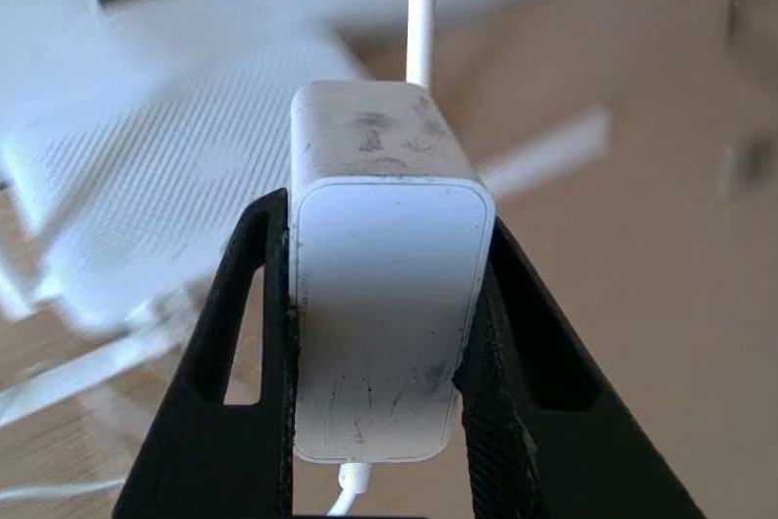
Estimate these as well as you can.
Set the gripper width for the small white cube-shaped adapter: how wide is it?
2.8 cm
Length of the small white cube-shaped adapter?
6.8 cm
